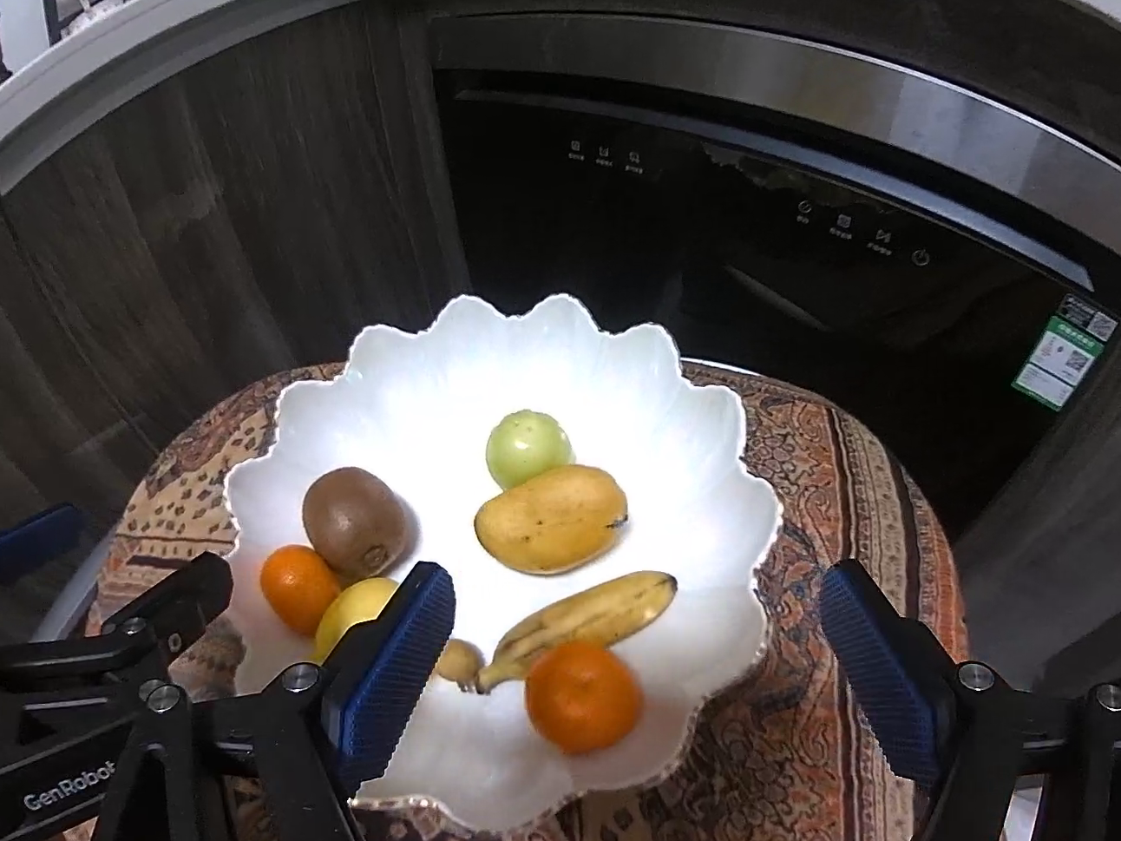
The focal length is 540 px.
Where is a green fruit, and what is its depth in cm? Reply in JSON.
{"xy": [529, 442], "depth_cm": 27.5}
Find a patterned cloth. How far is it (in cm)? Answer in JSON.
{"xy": [780, 830], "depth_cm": 18.9}
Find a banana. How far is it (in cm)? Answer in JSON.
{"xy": [606, 614], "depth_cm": 23.2}
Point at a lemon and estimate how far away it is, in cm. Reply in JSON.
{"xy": [360, 602], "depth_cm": 20.5}
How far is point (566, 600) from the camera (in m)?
0.24
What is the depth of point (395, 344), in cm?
30.5
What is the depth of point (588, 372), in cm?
31.5
